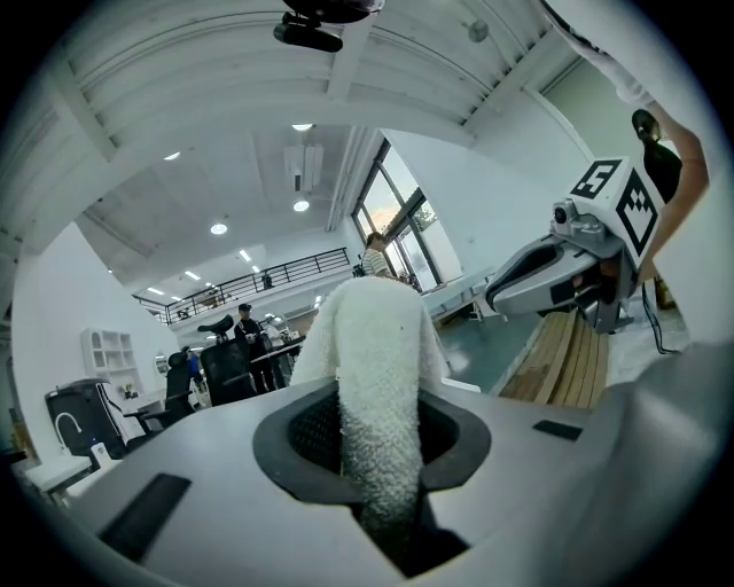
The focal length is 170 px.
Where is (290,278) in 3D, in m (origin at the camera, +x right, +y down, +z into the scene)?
(-3.489, -0.671, 7.456)

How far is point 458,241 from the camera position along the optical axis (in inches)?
117.09

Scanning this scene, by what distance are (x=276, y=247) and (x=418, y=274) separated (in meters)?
6.229

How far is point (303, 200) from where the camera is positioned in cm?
633.8

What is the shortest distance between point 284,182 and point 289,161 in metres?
1.296

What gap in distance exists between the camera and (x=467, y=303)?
232.8cm

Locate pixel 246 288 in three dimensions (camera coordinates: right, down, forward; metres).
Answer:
(-5.553, -0.203, 6.964)

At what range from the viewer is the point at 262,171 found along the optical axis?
4448mm

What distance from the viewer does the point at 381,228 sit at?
19.548 ft

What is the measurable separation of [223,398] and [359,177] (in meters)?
6.577

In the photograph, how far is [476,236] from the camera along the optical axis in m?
2.616

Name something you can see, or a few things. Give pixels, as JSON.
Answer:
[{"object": "cloth", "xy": [373, 345]}]

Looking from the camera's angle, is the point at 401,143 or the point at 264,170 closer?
the point at 401,143

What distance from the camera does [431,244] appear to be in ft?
13.656

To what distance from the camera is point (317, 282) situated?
7503mm

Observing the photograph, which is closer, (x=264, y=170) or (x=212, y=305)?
(x=264, y=170)

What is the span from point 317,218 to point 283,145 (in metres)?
3.905

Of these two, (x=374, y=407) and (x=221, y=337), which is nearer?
(x=374, y=407)
